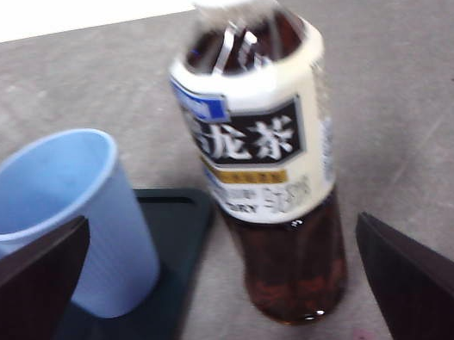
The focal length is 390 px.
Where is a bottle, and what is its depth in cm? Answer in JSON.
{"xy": [248, 79], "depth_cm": 12.1}
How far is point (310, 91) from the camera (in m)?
0.126
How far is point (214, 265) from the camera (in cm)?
27.2
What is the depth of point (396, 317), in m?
0.099
